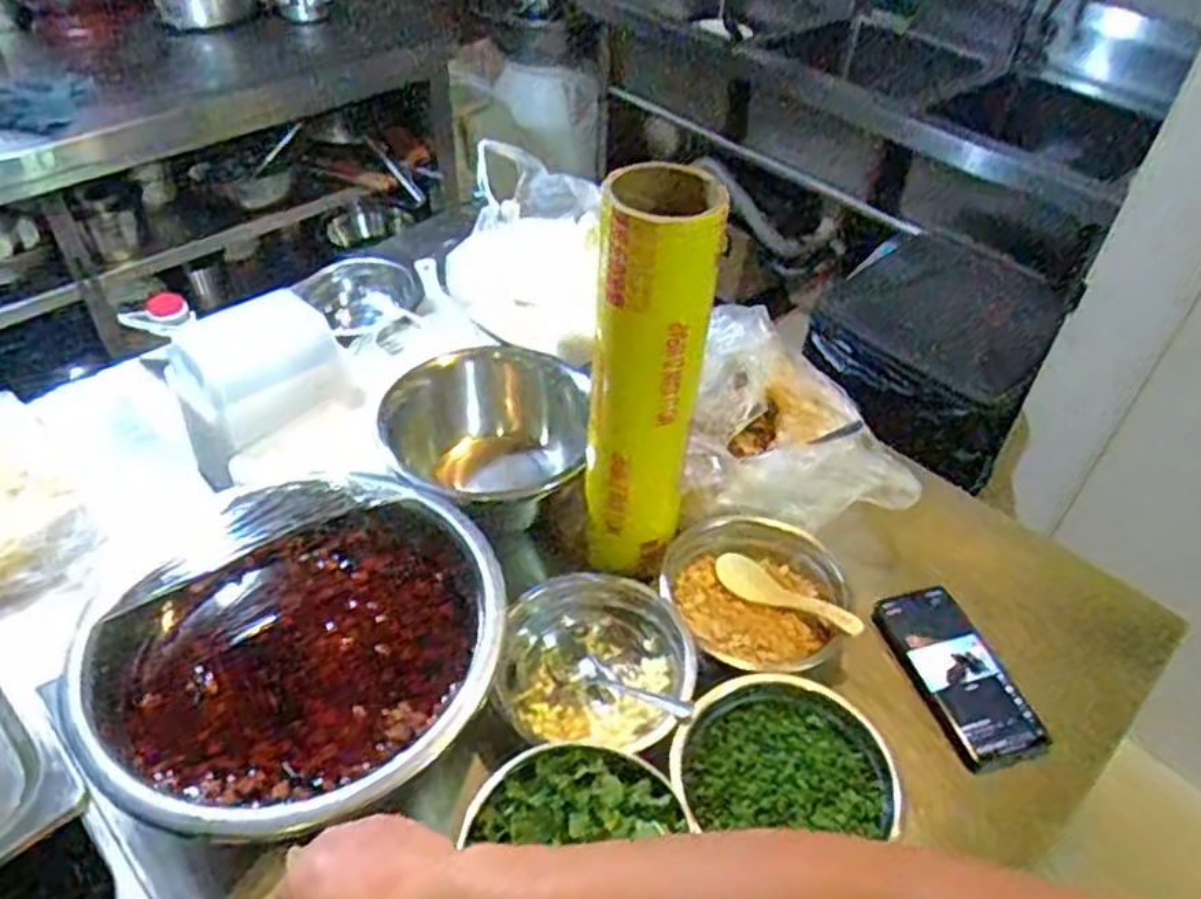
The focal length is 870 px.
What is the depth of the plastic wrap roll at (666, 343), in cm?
69.5
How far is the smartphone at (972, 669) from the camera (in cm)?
74.0
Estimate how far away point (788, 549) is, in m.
0.716
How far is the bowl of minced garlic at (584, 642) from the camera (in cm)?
69.9
